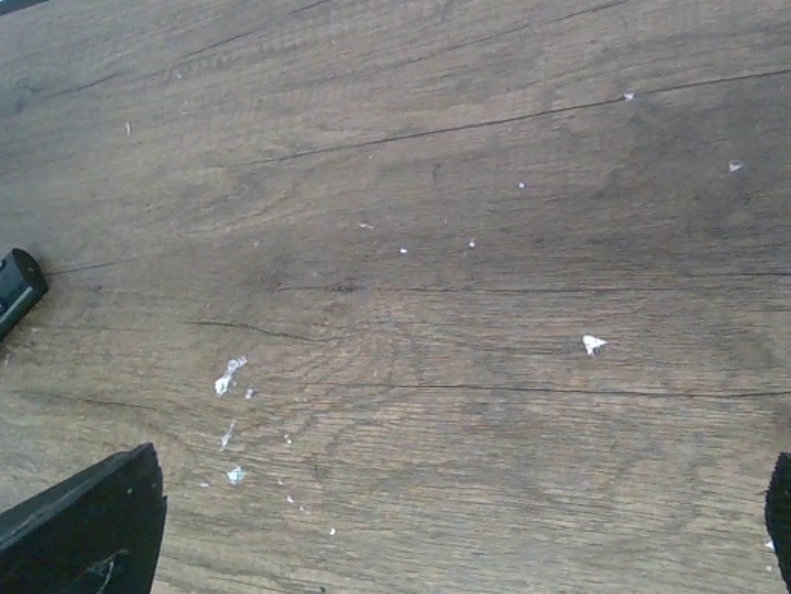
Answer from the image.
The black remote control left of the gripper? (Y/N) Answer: Y
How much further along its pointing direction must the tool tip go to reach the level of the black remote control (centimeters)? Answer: Moving straight along its axis, the tool tip reaches the level of the black remote control after 23.2 cm.
